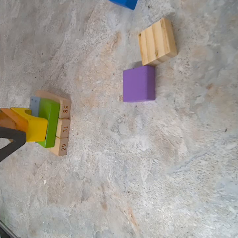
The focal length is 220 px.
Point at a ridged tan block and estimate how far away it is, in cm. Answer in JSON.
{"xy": [157, 41], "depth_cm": 19.8}
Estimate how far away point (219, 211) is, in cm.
18.0
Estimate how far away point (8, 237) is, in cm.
46.9
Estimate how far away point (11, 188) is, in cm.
46.3
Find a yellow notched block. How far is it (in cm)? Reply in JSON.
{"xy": [36, 128], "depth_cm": 28.9}
